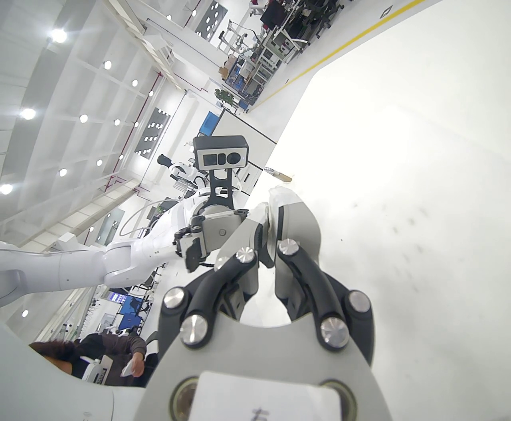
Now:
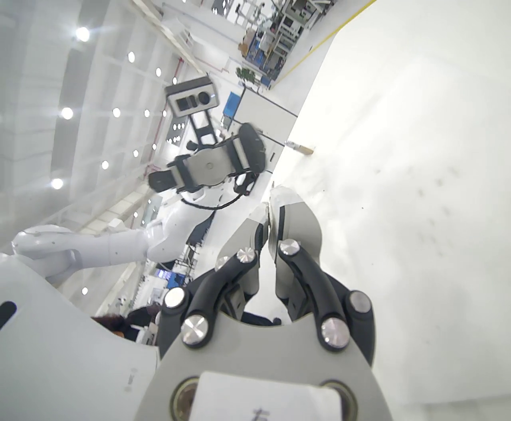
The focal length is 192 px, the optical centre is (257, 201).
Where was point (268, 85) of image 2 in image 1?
[245, 109]
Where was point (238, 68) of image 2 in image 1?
[218, 90]
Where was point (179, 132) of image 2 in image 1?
[151, 144]
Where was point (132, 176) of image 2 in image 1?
[92, 187]
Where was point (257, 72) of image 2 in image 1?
[235, 96]
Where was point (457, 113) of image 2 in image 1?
[425, 160]
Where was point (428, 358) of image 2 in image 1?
[410, 391]
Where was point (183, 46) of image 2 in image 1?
[163, 62]
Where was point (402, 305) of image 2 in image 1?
[383, 338]
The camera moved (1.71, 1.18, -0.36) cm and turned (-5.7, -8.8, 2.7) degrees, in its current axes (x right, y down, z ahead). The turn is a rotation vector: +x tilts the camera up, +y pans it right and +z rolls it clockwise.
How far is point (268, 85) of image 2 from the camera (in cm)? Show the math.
Match in image 1: (245, 109)
Lens distortion: small
With the camera's turn undone = (245, 109) rotated by (5.7, 8.8, -2.7) degrees = (270, 84)
Parallax in x = 270 - 268 = 2 px, too small to triangulate
Depth ≈ 561.0 cm
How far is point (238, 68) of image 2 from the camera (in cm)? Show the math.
Match in image 1: (218, 90)
Lens distortion: small
With the camera's turn undone = (218, 90) rotated by (5.7, 8.8, -2.7) degrees = (241, 67)
Parallax in x = 241 - 238 = 3 px, too small to triangulate
Depth ≈ 530.7 cm
